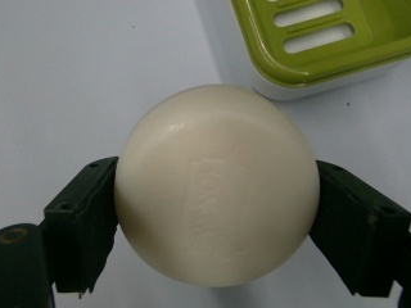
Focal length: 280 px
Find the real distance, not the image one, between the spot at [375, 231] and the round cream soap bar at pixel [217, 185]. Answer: About 3.8 centimeters
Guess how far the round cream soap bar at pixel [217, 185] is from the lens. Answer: About 7.5 centimeters
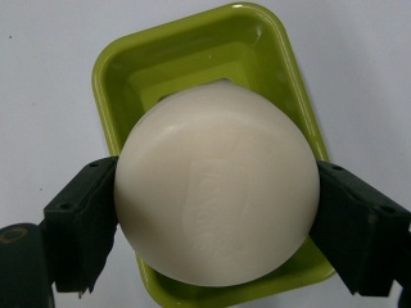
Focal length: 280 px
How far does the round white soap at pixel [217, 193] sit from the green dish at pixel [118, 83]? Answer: About 8.9 centimeters
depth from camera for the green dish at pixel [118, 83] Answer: About 13.6 centimeters
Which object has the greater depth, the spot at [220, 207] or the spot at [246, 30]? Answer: The spot at [246, 30]
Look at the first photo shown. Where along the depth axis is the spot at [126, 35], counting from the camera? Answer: About 17.2 centimeters
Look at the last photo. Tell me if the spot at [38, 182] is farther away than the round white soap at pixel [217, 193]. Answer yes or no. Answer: Yes
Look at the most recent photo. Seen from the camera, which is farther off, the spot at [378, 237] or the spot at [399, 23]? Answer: The spot at [399, 23]
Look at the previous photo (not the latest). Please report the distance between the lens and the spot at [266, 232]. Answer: About 7.9 centimeters
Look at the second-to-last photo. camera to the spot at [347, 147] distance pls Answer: About 16.6 centimeters
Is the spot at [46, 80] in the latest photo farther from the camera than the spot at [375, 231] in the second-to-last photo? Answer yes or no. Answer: Yes
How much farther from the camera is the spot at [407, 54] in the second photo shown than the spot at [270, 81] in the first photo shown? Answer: 2.8 centimeters
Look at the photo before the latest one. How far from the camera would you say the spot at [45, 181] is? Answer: About 15.7 centimeters
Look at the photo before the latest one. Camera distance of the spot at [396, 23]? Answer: About 15.5 centimeters
